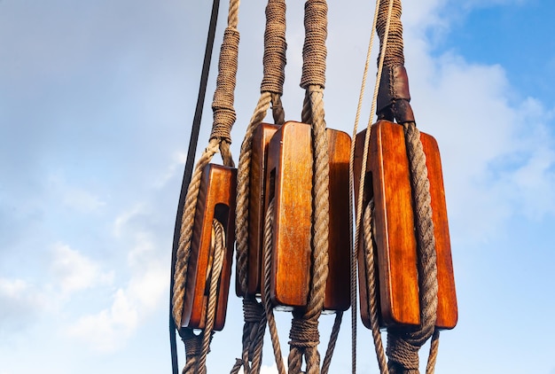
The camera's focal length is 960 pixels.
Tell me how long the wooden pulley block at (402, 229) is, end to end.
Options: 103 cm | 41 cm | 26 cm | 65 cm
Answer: 26 cm
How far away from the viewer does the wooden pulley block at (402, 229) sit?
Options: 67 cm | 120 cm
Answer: 120 cm
